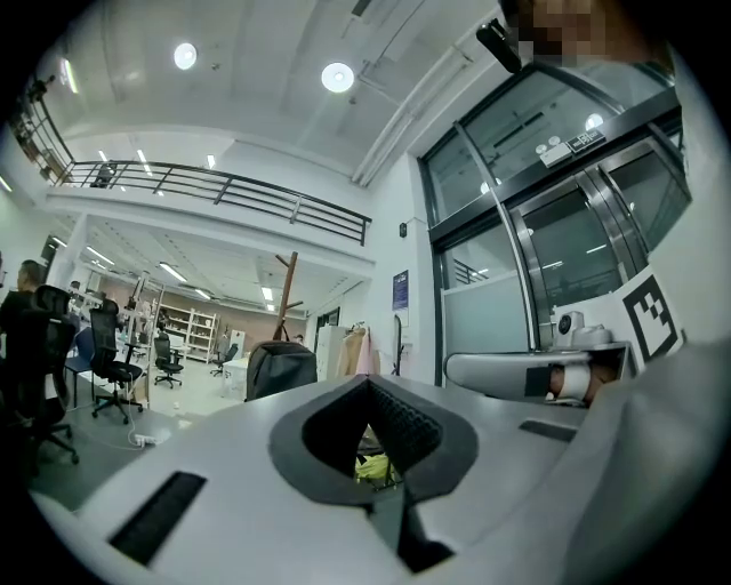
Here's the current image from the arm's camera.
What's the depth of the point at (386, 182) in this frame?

Approx. 3.11m.

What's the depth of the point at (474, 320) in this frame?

Approx. 1.56m.

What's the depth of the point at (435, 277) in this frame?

Approx. 2.01m.

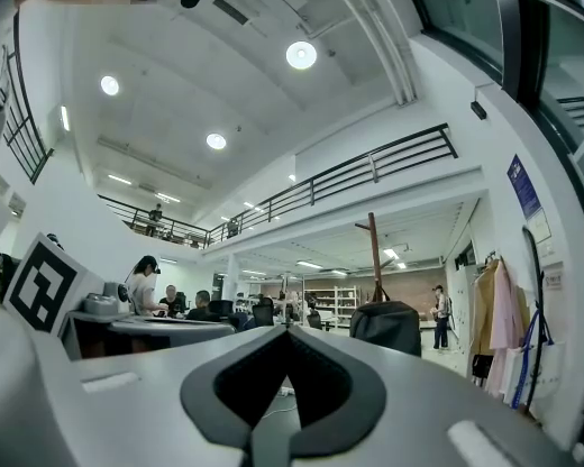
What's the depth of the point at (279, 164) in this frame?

Approx. 4.89m.

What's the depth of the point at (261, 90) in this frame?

Approx. 3.73m.

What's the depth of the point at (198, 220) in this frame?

Approx. 8.33m.

